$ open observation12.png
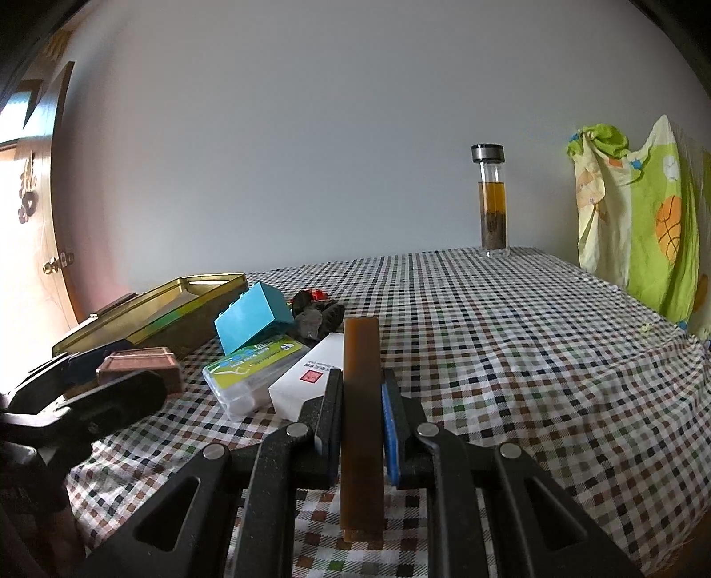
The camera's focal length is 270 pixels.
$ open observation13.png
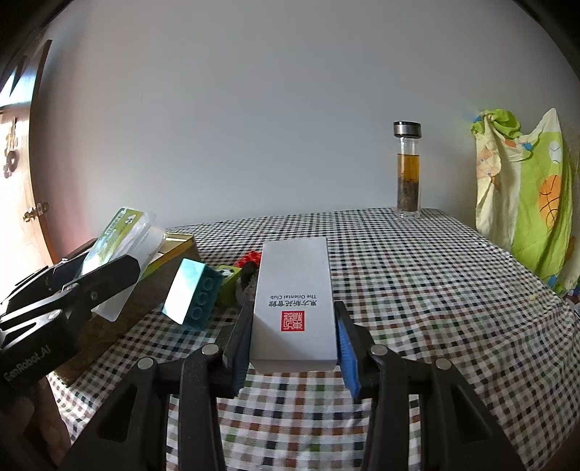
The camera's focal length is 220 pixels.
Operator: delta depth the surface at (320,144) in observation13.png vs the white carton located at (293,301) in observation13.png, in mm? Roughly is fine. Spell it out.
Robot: Three hundred fifty-seven millimetres.
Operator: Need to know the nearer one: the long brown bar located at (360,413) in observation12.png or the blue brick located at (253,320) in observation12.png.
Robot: The long brown bar.
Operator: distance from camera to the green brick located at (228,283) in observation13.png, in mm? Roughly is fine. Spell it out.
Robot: Two hundred twenty-nine millimetres.
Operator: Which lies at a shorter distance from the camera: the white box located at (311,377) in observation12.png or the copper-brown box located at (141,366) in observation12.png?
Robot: The copper-brown box.
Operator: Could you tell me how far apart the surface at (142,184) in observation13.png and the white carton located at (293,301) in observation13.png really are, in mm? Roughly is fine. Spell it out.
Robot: Six hundred thirty-eight millimetres.
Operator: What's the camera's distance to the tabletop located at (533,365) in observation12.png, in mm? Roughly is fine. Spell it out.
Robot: One hundred seventy millimetres.
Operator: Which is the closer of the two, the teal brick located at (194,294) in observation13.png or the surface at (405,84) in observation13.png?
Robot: The teal brick located at (194,294) in observation13.png.
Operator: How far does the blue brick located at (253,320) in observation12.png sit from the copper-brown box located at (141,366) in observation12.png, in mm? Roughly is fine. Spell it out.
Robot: One hundred twenty millimetres.
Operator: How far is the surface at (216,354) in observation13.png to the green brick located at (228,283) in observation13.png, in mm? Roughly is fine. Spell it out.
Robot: One hundred sixty-one millimetres.
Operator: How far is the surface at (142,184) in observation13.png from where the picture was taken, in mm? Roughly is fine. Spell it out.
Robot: Five hundred twenty-two millimetres.
